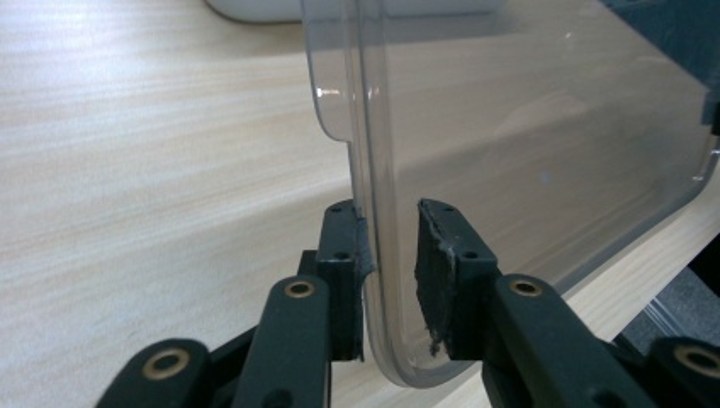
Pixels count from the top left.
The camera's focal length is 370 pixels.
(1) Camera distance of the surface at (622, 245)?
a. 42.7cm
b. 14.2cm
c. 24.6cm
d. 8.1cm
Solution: c
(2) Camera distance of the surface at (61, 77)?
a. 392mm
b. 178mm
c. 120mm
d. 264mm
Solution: b
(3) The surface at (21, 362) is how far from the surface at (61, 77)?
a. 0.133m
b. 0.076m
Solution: a
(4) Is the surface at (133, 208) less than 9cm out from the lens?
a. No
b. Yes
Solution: a
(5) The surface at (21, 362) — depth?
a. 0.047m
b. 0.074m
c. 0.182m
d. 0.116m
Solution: d
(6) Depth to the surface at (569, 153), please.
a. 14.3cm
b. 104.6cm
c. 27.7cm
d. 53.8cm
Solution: c
